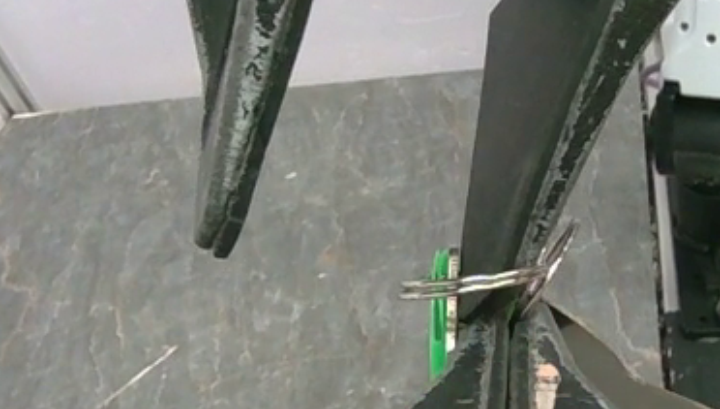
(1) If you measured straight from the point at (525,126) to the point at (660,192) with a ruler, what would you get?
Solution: ~577mm
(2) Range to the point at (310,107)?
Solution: I'd say 886mm.
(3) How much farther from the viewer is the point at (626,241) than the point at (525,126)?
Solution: I'd say 504mm.
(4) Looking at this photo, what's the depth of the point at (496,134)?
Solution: Maybe 135mm.
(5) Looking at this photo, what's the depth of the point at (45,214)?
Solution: Close to 867mm.
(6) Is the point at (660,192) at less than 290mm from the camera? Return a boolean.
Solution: False
